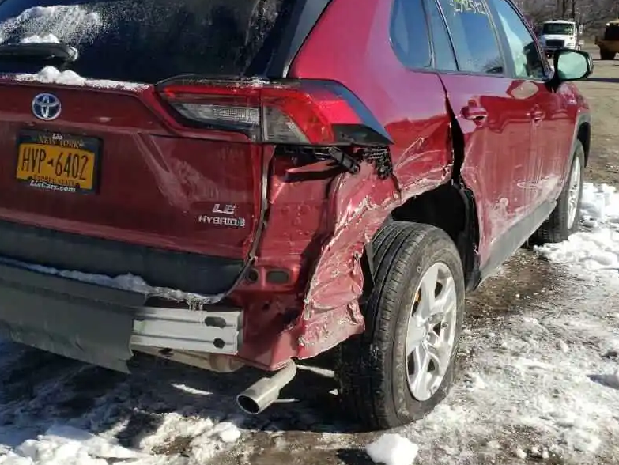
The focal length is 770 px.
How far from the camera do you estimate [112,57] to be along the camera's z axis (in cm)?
262

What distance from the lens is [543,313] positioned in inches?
174

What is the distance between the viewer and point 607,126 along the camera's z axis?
1343cm

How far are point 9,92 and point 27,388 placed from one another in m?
1.37

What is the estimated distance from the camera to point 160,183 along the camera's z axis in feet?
8.10

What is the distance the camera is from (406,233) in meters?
2.95

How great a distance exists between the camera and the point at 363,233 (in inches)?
105

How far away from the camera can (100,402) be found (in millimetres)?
3230

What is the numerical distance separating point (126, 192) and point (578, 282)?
11.1 ft

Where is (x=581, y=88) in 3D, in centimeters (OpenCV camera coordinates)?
(791, -420, 2240)

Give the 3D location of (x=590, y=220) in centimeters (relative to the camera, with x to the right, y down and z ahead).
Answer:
(237, -11, 655)

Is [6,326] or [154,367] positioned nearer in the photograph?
[6,326]

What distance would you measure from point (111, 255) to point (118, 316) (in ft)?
0.70

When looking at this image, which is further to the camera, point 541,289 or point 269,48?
point 541,289

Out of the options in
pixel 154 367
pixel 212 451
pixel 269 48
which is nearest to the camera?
pixel 269 48

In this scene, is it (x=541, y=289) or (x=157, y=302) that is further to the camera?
(x=541, y=289)

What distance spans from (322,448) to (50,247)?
4.06 ft

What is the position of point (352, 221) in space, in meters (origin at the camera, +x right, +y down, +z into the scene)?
(0.15, -0.04, 2.59)

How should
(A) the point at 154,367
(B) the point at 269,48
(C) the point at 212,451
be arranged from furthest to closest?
1. (A) the point at 154,367
2. (C) the point at 212,451
3. (B) the point at 269,48

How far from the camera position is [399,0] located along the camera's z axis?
3051 millimetres

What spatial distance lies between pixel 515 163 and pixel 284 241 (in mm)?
1983

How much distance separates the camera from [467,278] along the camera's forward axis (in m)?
3.66

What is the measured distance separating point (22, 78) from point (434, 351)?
75.4 inches
